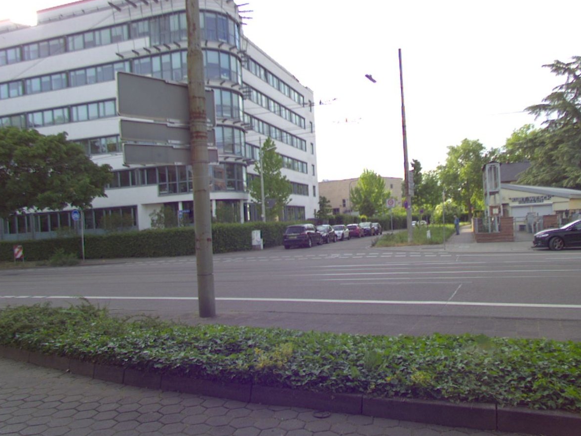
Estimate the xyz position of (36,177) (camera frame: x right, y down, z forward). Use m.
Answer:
(-15.92, -2.46, 31.44)

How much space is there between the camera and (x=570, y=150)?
66.8 meters

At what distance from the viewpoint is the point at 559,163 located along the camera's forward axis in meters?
67.8

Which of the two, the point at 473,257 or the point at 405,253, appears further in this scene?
the point at 405,253

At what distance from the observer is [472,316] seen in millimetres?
8800

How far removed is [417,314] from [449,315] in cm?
57

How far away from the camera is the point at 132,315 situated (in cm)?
1043

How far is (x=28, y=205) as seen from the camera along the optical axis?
103 feet

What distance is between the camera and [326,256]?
26.8 m

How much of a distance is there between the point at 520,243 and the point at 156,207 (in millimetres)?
29510

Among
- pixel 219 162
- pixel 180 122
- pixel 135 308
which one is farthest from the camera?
pixel 135 308

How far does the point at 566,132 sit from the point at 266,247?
189ft

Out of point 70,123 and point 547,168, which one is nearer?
point 70,123

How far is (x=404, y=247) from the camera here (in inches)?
1168

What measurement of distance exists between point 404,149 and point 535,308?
22.2 m

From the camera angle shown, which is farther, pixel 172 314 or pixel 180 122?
pixel 172 314

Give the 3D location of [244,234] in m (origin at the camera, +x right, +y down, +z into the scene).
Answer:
(-3.13, 1.10, 33.65)

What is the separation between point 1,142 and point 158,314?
88.5 ft

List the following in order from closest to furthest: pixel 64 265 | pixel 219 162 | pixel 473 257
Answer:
pixel 219 162
pixel 473 257
pixel 64 265

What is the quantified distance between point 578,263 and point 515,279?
442 cm

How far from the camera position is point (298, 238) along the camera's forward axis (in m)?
33.3

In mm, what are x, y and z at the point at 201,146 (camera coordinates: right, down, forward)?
(-1666, -1296, 9341)

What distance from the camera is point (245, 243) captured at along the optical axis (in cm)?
3383
